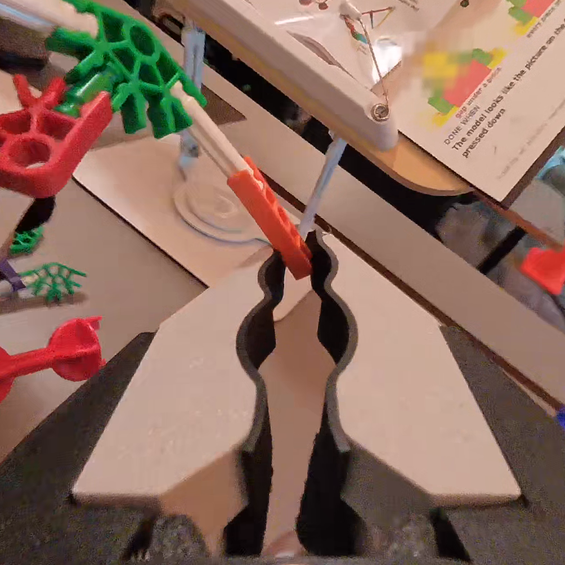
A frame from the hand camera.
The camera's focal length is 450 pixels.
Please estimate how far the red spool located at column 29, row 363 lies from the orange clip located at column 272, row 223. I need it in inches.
3.6 inches
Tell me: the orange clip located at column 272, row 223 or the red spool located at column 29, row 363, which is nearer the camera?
The orange clip
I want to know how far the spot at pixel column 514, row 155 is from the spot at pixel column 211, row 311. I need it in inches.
9.8 inches
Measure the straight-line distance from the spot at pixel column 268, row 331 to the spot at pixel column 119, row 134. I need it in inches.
15.8 inches
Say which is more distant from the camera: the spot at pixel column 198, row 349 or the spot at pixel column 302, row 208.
The spot at pixel column 302, row 208
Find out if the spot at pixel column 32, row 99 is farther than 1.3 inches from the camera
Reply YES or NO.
YES
